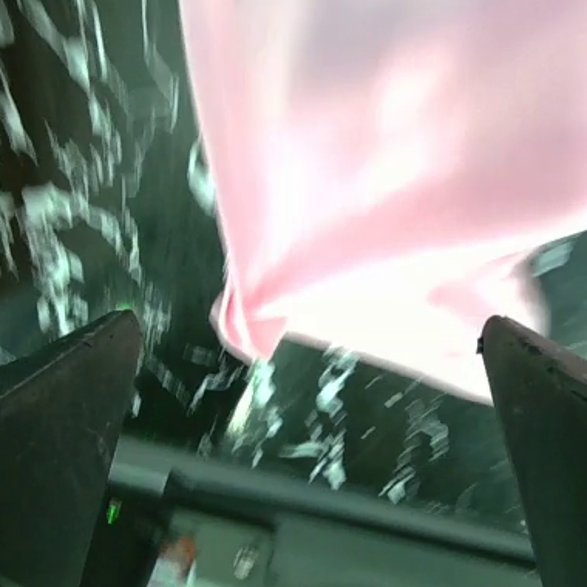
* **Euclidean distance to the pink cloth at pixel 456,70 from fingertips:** 0.097 meters.
